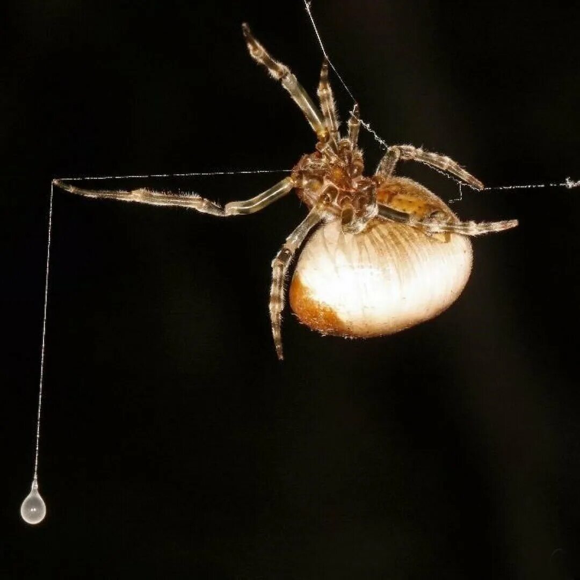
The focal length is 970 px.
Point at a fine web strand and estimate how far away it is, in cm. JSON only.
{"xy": [44, 334], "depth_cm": 6.3}
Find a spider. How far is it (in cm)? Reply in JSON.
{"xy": [360, 229], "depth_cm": 6.0}
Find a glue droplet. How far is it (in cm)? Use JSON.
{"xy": [33, 506], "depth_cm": 5.5}
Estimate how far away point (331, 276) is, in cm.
6.0
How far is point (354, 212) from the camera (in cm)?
6.1
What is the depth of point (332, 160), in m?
0.06
